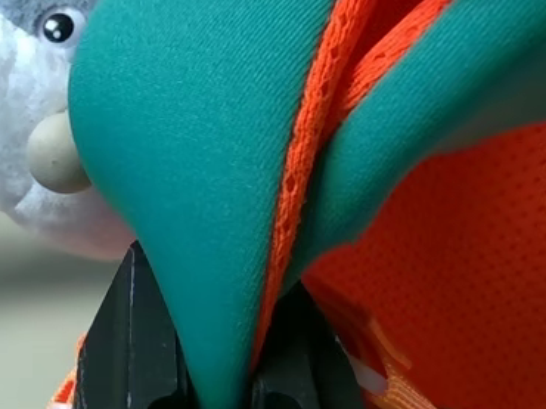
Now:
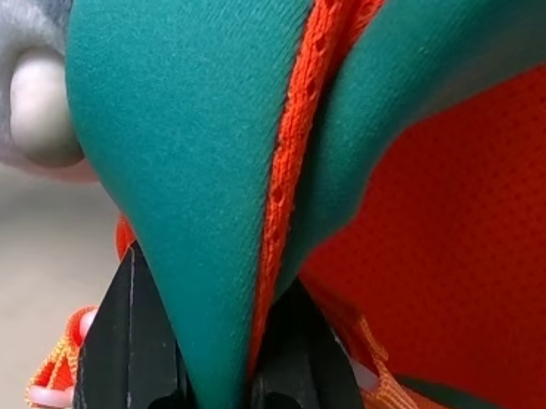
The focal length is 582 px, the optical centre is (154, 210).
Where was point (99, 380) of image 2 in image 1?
on the gripper
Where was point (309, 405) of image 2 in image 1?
on the gripper
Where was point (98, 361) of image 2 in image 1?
on the gripper
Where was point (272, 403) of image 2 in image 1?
on the gripper
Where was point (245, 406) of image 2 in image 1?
on the gripper
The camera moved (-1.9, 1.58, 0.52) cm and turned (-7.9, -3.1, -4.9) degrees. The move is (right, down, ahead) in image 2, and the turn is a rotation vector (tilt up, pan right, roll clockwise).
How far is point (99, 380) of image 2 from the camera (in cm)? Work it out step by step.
Match in image 1: it moves with the camera, so can't triangulate
Depth ≈ 8.0 cm
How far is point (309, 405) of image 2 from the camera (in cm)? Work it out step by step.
Match in image 1: it moves with the camera, so can't triangulate
Depth ≈ 7.4 cm
